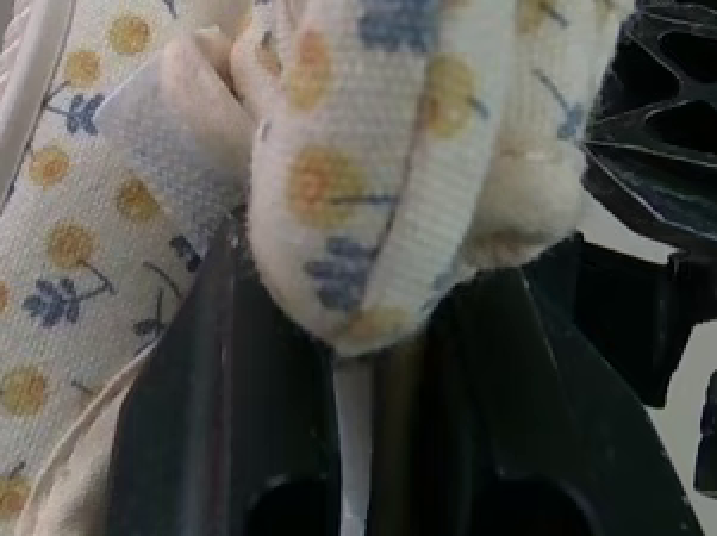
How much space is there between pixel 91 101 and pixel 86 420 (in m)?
0.04

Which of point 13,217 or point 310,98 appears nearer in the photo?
point 310,98

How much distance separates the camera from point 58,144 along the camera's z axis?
0.10 metres

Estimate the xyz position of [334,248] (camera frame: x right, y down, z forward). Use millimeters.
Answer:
(-2, -1, 61)

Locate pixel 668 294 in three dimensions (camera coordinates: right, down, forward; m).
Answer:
(0.051, 0.004, 0.163)

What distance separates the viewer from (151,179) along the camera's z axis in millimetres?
100

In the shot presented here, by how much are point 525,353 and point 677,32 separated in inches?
2.17

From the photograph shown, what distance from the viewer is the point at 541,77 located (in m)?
0.07

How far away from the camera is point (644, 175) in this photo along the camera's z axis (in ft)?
0.34

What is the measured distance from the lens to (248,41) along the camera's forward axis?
90 mm

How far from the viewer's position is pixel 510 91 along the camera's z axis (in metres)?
0.07

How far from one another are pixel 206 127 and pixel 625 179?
0.148 ft

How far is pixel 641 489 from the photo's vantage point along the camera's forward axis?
65 mm

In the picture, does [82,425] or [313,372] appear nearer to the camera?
[313,372]

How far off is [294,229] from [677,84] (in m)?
0.06

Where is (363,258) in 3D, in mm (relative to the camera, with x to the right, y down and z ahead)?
(0, -1, 61)

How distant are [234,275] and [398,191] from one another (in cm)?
2.0

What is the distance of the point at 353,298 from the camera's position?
2.47 inches

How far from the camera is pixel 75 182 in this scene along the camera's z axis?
0.10 m

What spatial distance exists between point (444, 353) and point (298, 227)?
0.056ft

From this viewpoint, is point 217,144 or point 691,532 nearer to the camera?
point 691,532
